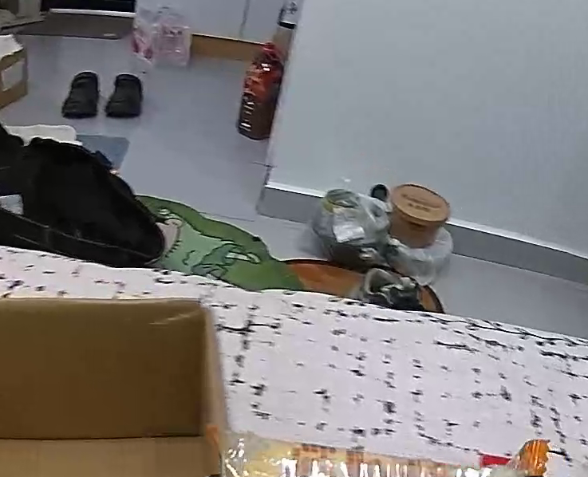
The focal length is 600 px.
Need depth of pixel <142, 388> from the camera.
=> 294 mm
Quick one: depth of pixel <65, 61>?
=> 2220 mm
Check which of pixel <292, 143> and pixel <540, 352> is farther from the camera.
=> Pixel <292, 143>
Is it pixel <171, 322> or pixel <151, 242> that's farther from the camera?
=> Pixel <151, 242>
How far into the scene is pixel <507, 7>, counting from the camera?
=> 1128 mm
